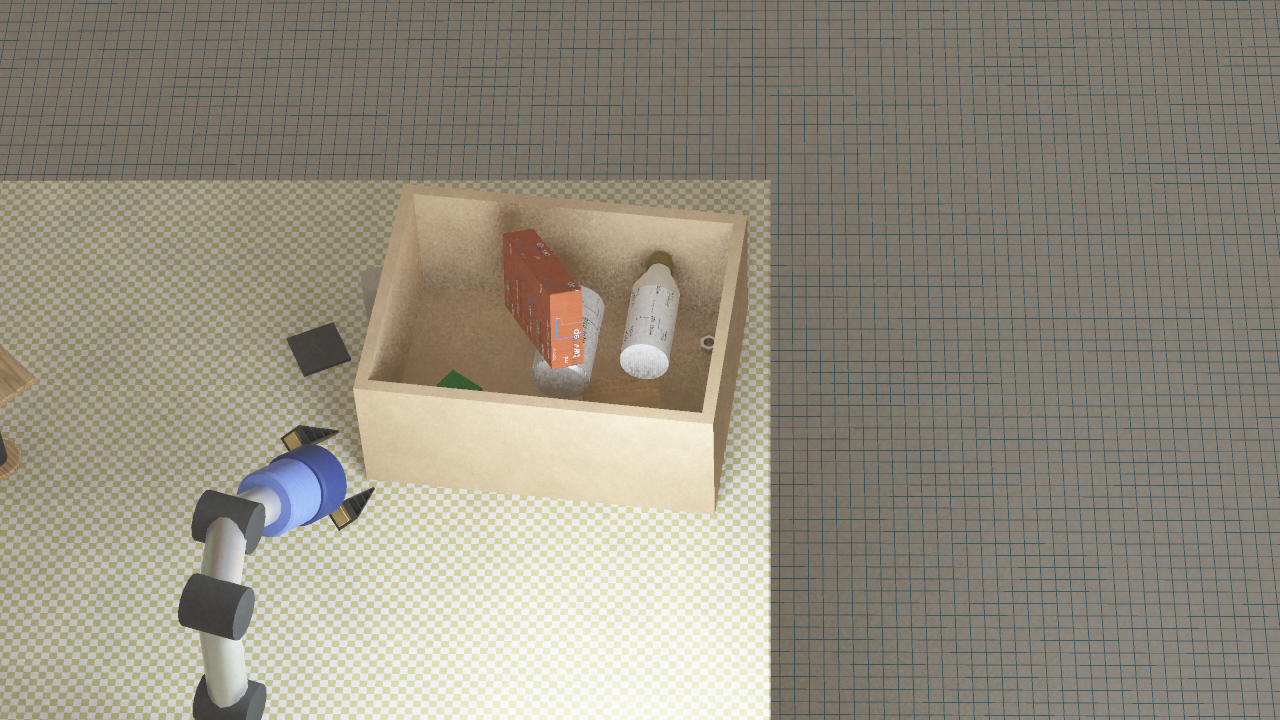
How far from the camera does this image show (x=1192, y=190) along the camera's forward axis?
193.80 inches

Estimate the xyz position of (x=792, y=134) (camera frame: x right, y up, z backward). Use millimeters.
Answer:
(224, 331, -5010)

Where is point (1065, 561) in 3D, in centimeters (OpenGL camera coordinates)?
(56.6, -26.8, -453.1)

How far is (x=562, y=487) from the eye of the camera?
3.85m

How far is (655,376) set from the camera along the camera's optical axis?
3.84m

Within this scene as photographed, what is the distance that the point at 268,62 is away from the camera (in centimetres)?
512.8

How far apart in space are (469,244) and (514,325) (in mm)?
112

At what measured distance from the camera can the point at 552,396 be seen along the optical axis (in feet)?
12.58

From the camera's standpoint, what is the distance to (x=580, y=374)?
3.80m

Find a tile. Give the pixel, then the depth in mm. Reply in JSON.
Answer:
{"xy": [318, 349], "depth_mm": 4000}

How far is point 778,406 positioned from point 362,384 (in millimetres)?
1068

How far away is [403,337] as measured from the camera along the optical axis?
3954mm

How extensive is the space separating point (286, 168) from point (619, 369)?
3.852 feet

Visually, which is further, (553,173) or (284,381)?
(553,173)

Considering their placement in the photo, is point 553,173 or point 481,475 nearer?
point 481,475

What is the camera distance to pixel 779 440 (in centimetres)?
466.7

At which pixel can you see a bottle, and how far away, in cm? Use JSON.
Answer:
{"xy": [651, 321], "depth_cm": 383.6}

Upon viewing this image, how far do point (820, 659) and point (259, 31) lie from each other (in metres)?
1.40
